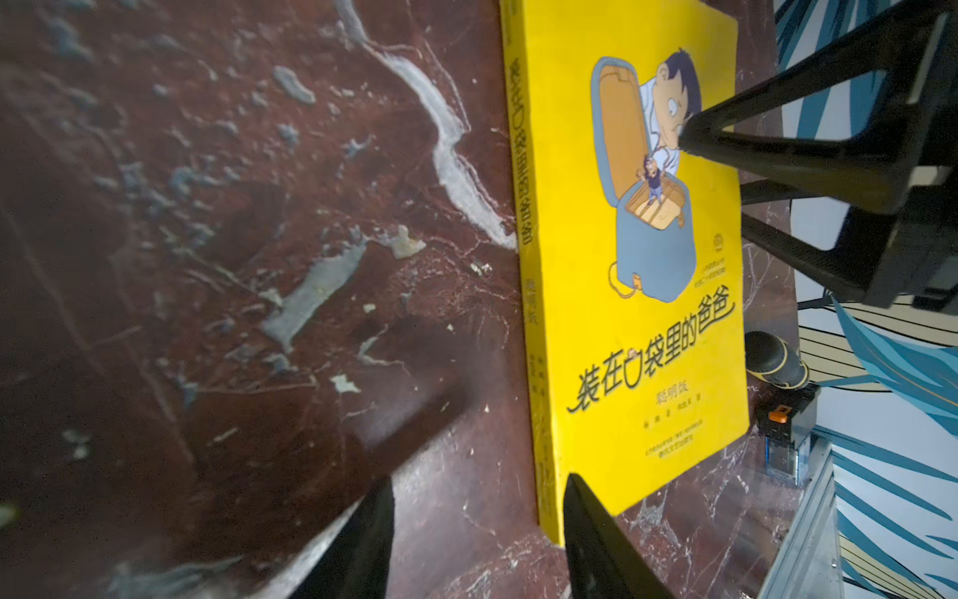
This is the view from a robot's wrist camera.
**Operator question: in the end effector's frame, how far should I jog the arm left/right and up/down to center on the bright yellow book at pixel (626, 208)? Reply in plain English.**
Go 62 mm to the right and 56 mm up.

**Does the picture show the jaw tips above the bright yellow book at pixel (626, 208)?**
No.

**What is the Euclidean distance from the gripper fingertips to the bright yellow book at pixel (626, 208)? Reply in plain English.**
Roughly 115 mm.

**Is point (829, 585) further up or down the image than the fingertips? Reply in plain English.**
Point (829, 585) is further down in the image.

